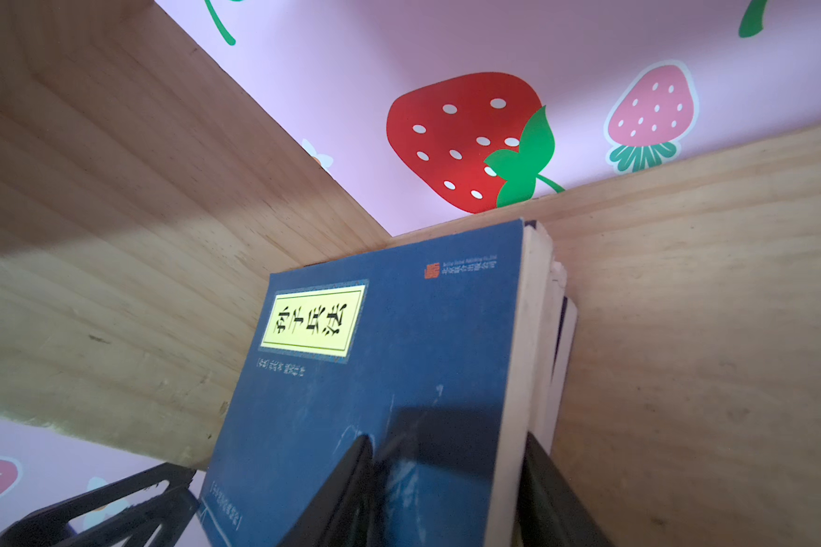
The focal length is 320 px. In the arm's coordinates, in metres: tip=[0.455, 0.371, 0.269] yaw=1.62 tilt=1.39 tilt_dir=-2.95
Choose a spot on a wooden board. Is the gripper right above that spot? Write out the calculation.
Wooden board: pixel (724, 450)
Where the gripper would land: (440, 453)
Gap right in the image: about 0.068 m
Gap up in the image: about -0.004 m
Image right, in the arm's axes = (cos(yaw), sin(yaw)) = (cos(1.62), sin(1.62)) = (-0.049, 0.999)
Image up, in the arm's axes = (-sin(yaw), cos(yaw)) = (-0.999, -0.049)
Move = gap right * image right + gap up * image up = 0.068 * (-0.049, 0.999) + (-0.004) * (-0.999, -0.049) = (0.001, 0.068) m
New position = tip + move = (0.455, 0.371) + (0.001, 0.068) = (0.456, 0.439) m
Length of the move = sqrt(0.001^2 + 0.068^2) = 0.068 m
Lined up (within 0.02 m)? 0.068 >= 0.02, so no
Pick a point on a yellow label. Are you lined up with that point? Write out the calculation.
Yellow label: pixel (313, 318)
Where the gripper would land: (440, 453)
Gap right in the image: about -0.064 m
Gap up in the image: about 0.071 m
Image right, in the arm's axes = (cos(yaw), sin(yaw)) = (cos(1.62), sin(1.62)) = (-0.049, 0.999)
Image up, in the arm's axes = (-sin(yaw), cos(yaw)) = (-0.999, -0.049)
Move = gap right * image right + gap up * image up = -0.064 * (-0.049, 0.999) + 0.071 * (-0.999, -0.049) = (-0.068, -0.067) m
New position = tip + move = (0.455, 0.371) + (-0.068, -0.067) = (0.387, 0.304) m
Length of the move = sqrt((-0.068)^2 + (-0.067)^2) = 0.095 m
Lined up (within 0.02 m)? 0.095 >= 0.02, so no
